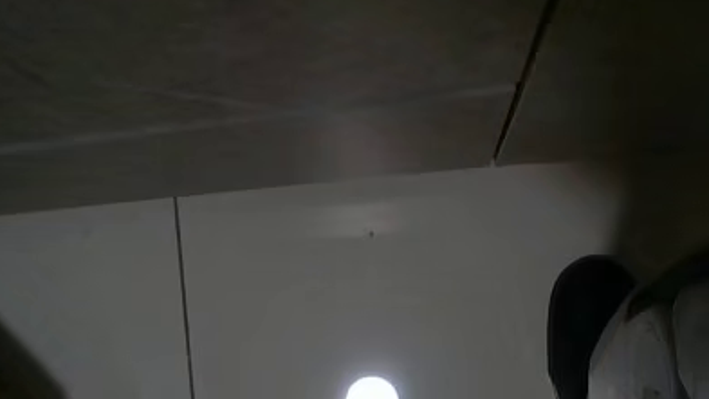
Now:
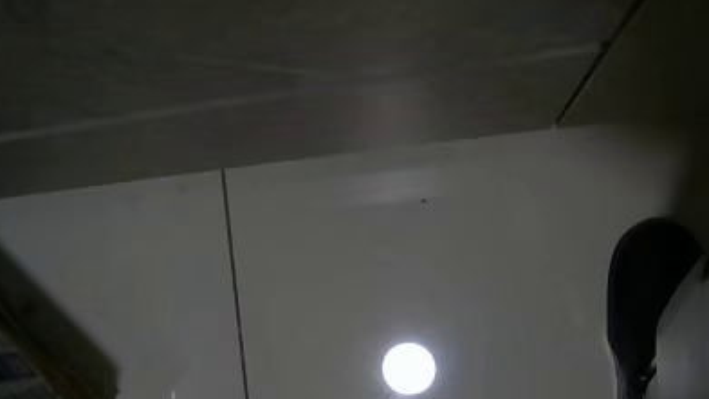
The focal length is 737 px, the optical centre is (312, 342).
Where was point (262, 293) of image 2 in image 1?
[212, 321]
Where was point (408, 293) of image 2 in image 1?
[356, 323]
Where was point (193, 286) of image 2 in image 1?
[144, 312]
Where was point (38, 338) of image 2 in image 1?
out of view
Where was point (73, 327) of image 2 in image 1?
[21, 352]
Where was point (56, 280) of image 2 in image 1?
[6, 304]
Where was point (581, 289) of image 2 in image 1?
[524, 323]
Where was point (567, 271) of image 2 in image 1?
[510, 305]
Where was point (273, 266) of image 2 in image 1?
[223, 294]
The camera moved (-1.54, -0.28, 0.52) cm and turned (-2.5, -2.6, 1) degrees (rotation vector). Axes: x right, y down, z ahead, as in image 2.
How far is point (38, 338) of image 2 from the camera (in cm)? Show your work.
Match in image 1: out of view, so can't triangulate
Depth by eye ~ 74.2 cm
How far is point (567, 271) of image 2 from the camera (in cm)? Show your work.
Match in image 1: (510, 305)
Lens distortion: small
Without the rotation = (510, 305) rotated by (2.5, 2.6, -1) degrees = (546, 268)
Disparity in x = 546 - 567 = -21 px
Pixels from centre = 546 - 312 = 234 px
Depth = (focal length * move right - pixels from centre * move ahead) / disparity = (737 * (-1.54) - 234 * 0.52) / (-21) = (-1134.98 - 121.68) / (-21) = -1256.66 / (-21) = 59.8 cm
